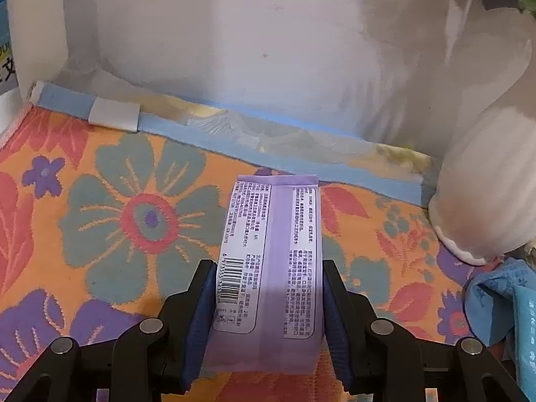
the purple packet - width: 3.6 cm
camera depth of the flower vase: 14.3 cm
sensor-to-purple packet distance: 9.1 cm
